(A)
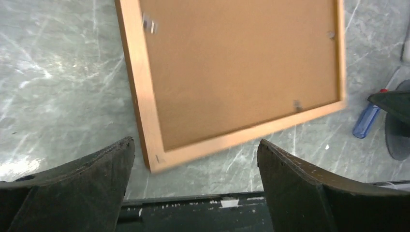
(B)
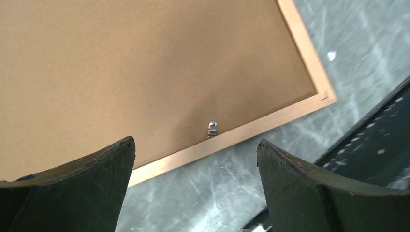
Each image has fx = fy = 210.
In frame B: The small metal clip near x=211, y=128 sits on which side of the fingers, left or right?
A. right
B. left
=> A. right
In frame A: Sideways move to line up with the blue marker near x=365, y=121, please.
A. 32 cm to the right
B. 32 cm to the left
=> A. 32 cm to the right
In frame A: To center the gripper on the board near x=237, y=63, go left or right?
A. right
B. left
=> A. right
